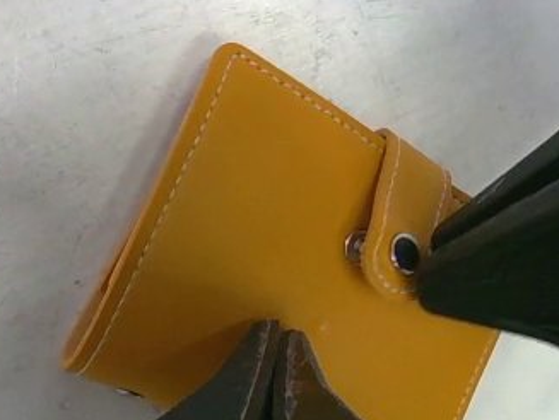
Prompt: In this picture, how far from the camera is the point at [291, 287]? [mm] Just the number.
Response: 153

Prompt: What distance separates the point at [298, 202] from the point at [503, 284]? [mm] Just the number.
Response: 48

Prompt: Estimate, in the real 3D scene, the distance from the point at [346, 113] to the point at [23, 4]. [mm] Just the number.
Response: 72

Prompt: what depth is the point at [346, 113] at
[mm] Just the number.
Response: 158

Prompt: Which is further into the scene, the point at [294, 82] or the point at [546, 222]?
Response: point at [294, 82]

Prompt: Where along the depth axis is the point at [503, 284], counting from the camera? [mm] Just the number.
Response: 132

